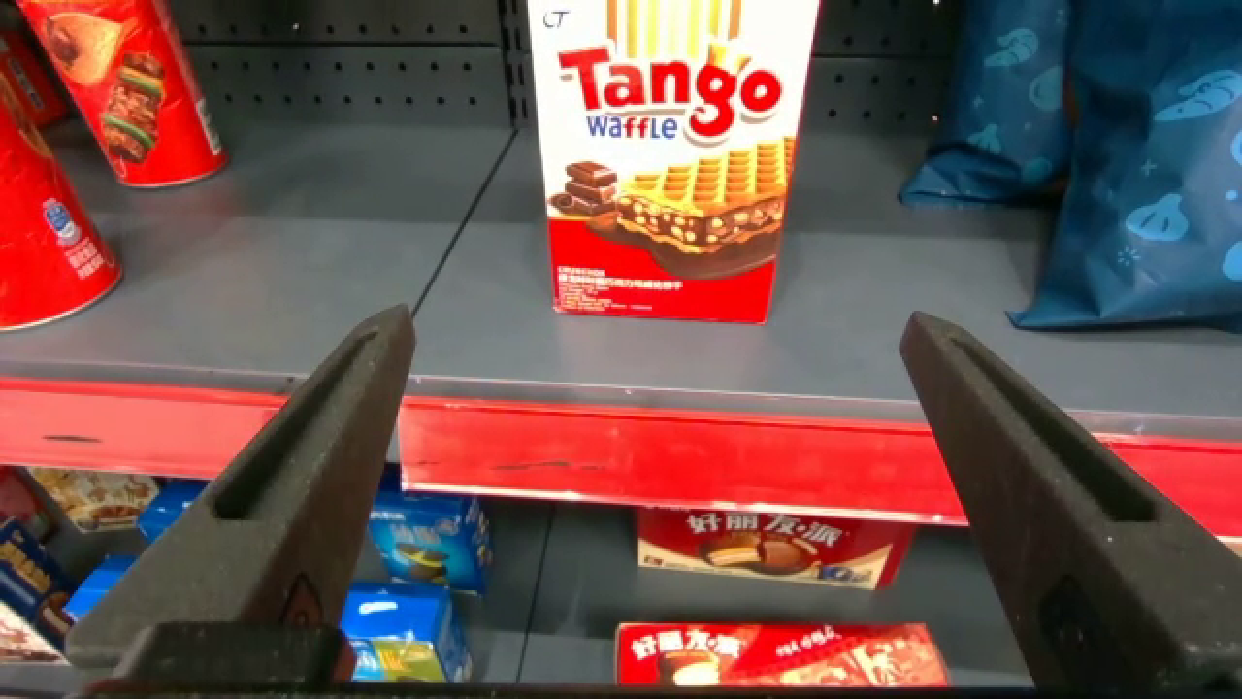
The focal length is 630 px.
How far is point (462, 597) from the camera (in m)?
0.640
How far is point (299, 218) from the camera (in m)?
0.387
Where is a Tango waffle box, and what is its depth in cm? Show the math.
Position in the image: (668, 158)
Edges: (542, 162), (792, 162)
Span in the image = 792 - 542 = 250 px
Physical span ≈ 10.8 cm
Distance from the camera = focal length × physical span / span in the image = 630 × 10.8 / 250 = 27.2 cm
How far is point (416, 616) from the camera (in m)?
0.494
